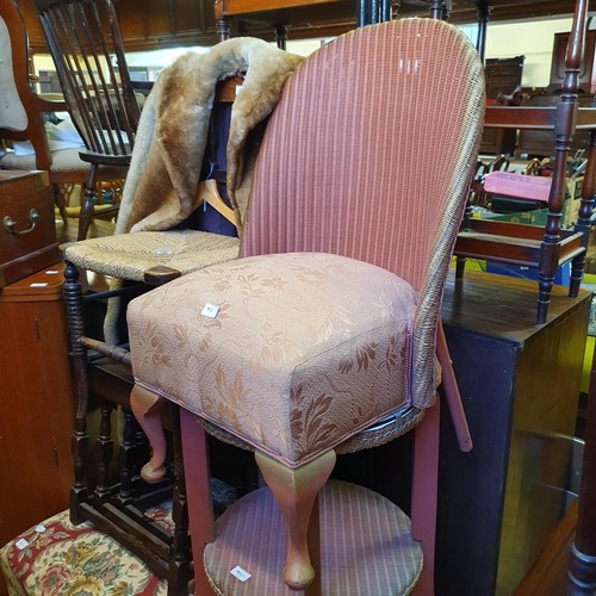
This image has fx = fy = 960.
Pick the farther one: the chair wooden foot at 297,509 or the pink ribbed chair back.
the pink ribbed chair back

does pixel 320,445 exceed 0.6 m in distance from the camera
(yes/no)
yes

Tell me how far it is between the chair wooden foot at 297,509 and the floral damask seat cushion at 280,348.
about 0.3 m

Determine whether the floral damask seat cushion at 280,348 or the fur stole is closer to the camera.
the floral damask seat cushion

Could you tell me how far apart the pink ribbed chair back at 372,150 and pixel 477,432 really are?
about 0.7 m

Along the viewing direction, how far away is pixel 209,349?
about 1.6 m

Give me the range from the camera to pixel 287,172.
about 2.0 m

how about pixel 477,432, is it farther than 4 m from the camera
(yes/no)
no

